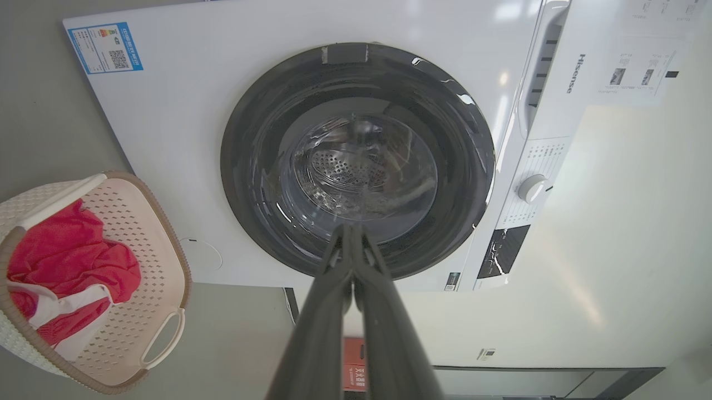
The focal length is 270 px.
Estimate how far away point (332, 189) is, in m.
0.587
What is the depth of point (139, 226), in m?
0.482
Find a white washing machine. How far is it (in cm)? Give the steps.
Location: (312, 114)
Opposite edges: (121, 145), (567, 145)
Size in pixels = 567 − 121 = 446 px
True size ≈ 84.4 cm
Depth = focal length × true size / size in pixels = 270 × 84.4 / 446 = 51.1 cm
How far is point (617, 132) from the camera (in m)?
0.542
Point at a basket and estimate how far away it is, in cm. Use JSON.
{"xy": [109, 367], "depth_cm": 40.7}
